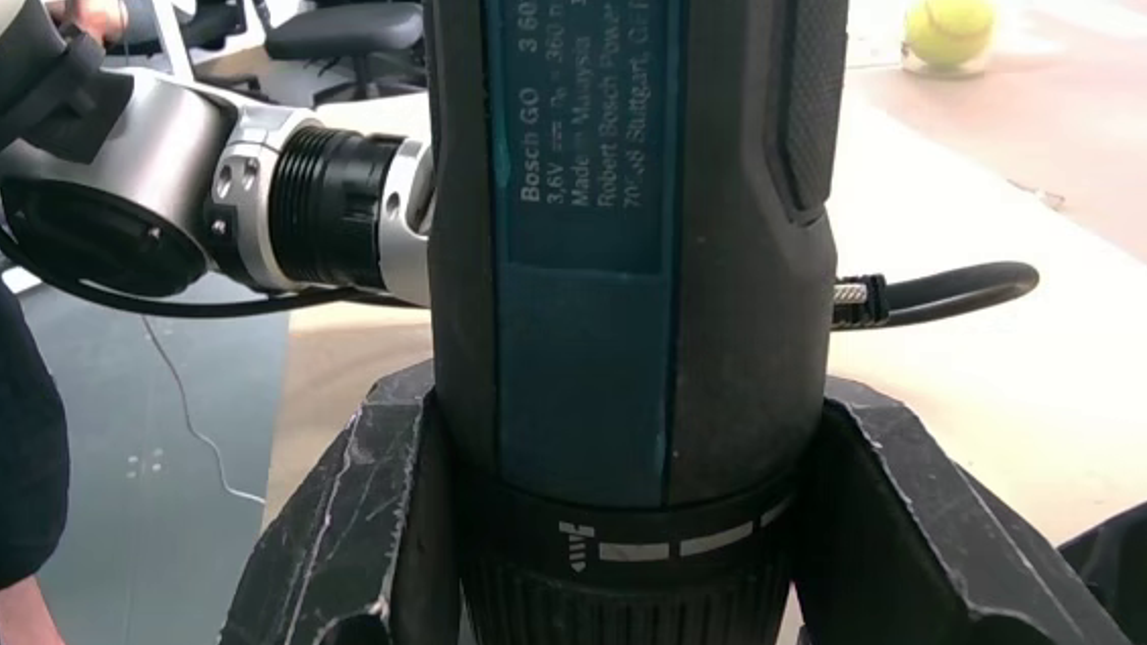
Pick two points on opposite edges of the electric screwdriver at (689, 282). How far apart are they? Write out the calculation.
Real size ≈ 3.5 cm
Edges: (432, 282), (832, 282)
Size in the image = 832 - 432 = 400 px
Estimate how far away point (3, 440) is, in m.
0.72
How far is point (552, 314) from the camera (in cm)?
6.6
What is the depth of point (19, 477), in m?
0.74
